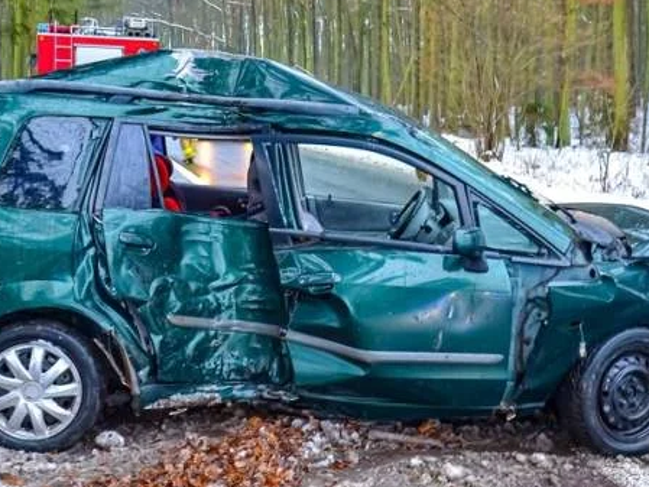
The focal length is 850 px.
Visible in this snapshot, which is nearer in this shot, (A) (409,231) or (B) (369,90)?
(A) (409,231)

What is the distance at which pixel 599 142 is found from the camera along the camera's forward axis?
84.1 ft

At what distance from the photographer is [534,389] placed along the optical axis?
4.42m

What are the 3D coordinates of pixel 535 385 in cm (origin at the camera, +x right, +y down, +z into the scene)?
(109, 73, 441)

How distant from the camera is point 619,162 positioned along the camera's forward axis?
19.2m

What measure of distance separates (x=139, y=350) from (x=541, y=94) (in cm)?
2497

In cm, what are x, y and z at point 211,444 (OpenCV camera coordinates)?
(-58, 104, 449)

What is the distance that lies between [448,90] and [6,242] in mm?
22018

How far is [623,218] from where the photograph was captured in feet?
17.5

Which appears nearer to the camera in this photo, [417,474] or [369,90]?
[417,474]

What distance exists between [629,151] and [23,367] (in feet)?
67.1

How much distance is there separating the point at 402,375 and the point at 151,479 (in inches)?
51.9

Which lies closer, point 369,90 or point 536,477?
point 536,477

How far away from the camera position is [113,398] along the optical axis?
460 centimetres

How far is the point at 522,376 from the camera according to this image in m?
4.38

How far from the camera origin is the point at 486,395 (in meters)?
4.38

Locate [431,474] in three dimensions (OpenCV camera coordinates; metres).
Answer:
(0.53, 1.13, 4.22)

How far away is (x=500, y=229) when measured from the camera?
442cm

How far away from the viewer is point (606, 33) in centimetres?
2546

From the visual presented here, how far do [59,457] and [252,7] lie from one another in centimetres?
4643

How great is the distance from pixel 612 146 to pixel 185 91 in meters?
18.9
